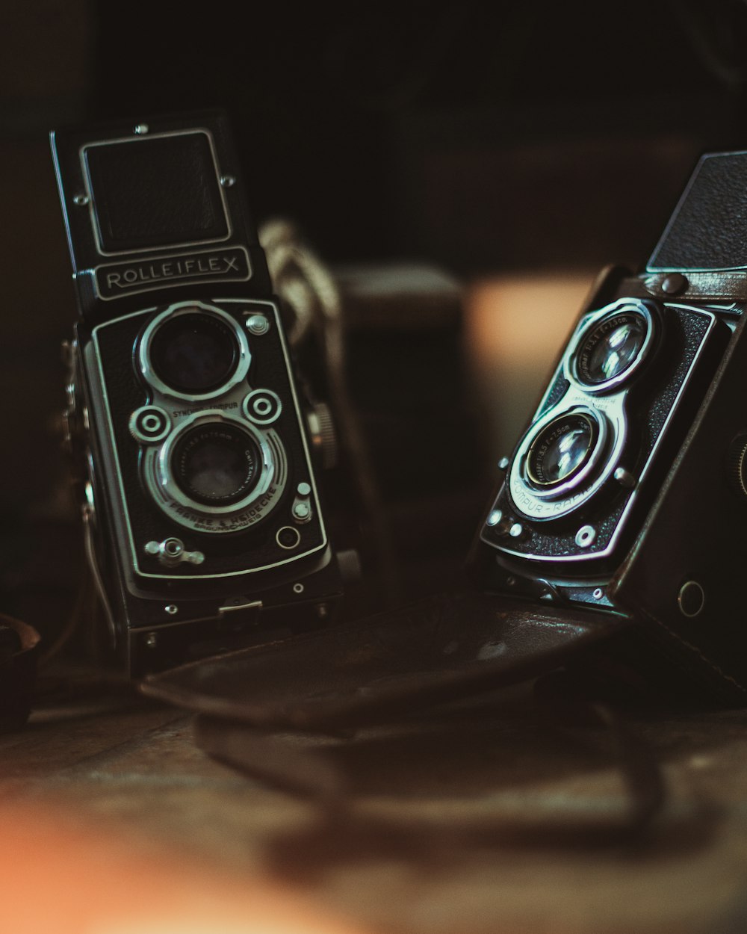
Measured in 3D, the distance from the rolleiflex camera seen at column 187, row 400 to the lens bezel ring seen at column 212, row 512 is 4 cm.
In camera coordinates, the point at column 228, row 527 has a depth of 58 cm.
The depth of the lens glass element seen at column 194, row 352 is 60 cm.
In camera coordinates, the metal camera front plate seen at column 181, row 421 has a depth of 59 cm.
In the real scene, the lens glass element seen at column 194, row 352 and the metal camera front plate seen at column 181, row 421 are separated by 3 cm, point to point.
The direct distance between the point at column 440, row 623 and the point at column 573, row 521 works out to 6 cm.
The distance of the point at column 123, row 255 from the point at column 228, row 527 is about 11 cm.
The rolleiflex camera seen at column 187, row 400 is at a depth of 59 cm.
